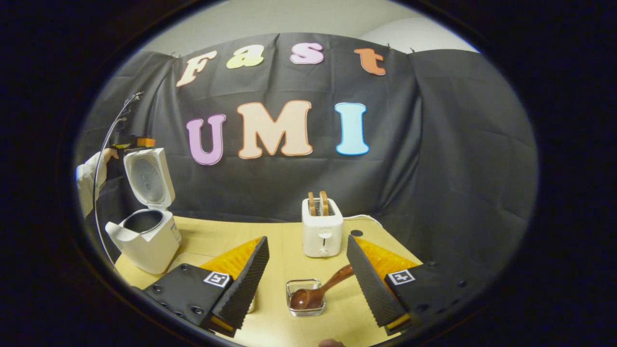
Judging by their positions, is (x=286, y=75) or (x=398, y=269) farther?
(x=286, y=75)

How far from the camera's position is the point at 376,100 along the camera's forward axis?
67.8cm

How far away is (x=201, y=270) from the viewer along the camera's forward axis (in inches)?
2.42

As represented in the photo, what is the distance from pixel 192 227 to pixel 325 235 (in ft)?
2.010

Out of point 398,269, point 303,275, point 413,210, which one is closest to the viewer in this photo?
point 398,269

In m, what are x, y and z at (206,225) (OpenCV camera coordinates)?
(-0.485, 0.261, 0.577)

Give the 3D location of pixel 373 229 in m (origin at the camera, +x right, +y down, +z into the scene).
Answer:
(0.299, 0.274, 0.627)

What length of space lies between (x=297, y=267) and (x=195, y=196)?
2.379ft

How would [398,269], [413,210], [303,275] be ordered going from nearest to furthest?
[398,269] → [303,275] → [413,210]

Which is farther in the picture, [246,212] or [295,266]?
[246,212]

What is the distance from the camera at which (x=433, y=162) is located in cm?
62.0

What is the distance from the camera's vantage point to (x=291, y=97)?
652mm

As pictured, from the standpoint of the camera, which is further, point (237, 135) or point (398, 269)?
point (237, 135)

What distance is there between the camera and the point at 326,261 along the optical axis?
17.29 inches

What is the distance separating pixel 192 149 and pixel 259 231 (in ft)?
2.018

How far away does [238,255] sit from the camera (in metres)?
0.098

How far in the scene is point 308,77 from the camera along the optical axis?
0.631 m

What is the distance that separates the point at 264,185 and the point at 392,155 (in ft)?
2.277

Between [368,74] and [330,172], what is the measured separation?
0.682 metres

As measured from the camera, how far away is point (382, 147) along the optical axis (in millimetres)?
725

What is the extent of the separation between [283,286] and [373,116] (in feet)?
2.944

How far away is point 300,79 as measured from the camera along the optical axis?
24.81 inches

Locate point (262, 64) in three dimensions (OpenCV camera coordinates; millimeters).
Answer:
(-243, -680, 578)
